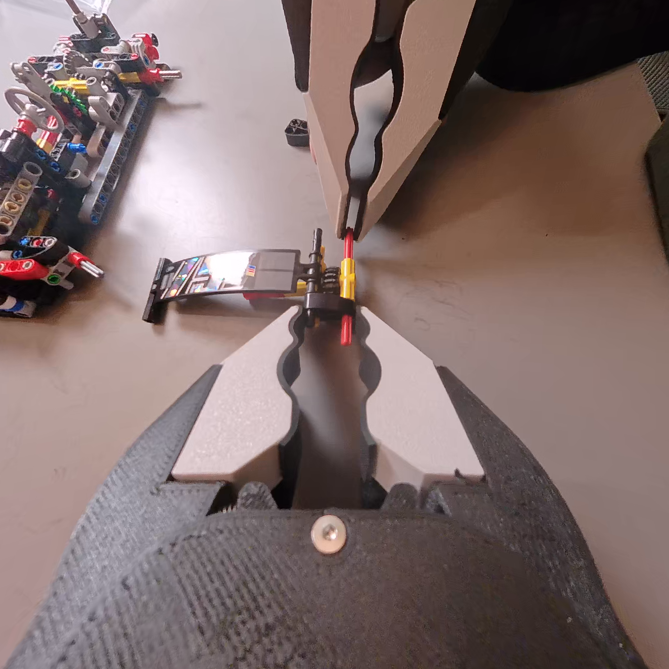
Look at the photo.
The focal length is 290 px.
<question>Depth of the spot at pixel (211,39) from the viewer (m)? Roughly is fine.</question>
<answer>~0.25 metres</answer>
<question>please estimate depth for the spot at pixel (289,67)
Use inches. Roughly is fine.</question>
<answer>~9 inches</answer>
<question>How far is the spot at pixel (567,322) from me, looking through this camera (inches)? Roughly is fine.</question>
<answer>~6 inches</answer>
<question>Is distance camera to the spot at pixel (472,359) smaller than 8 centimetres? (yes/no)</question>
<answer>no</answer>
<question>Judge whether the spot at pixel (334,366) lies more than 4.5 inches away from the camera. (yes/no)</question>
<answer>yes</answer>
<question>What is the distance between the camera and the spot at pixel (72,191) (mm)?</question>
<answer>~185 millimetres</answer>
